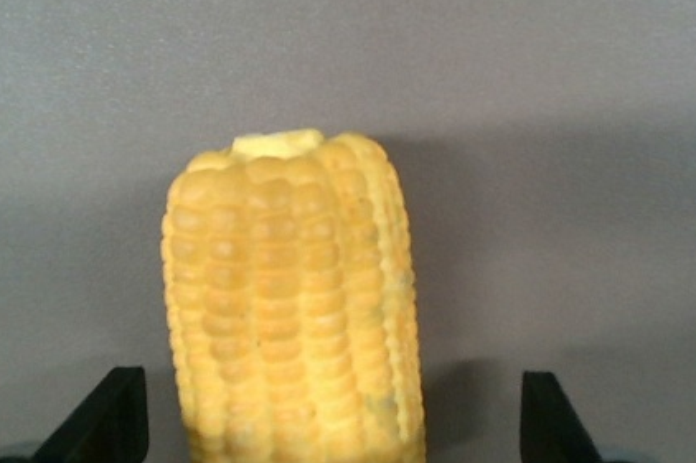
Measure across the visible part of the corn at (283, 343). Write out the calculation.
True size ≈ 4.7 cm
Opposite edges: (172, 351), (415, 334)
Size in pixels = √((415 - 172)² + (351 - 334)²) = 244 px
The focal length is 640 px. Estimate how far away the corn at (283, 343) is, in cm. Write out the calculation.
Distance from the camera = focal length · true size / size in pixels = 640 · 4.7 / 244 = 12.3 cm
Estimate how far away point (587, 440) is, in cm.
11.7
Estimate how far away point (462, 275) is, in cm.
15.8
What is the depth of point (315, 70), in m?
0.154
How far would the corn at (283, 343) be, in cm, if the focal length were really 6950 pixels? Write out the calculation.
Distance from the camera = focal length · true size / size in pixels = 6950 · 4.7 / 244 = 133.9 cm
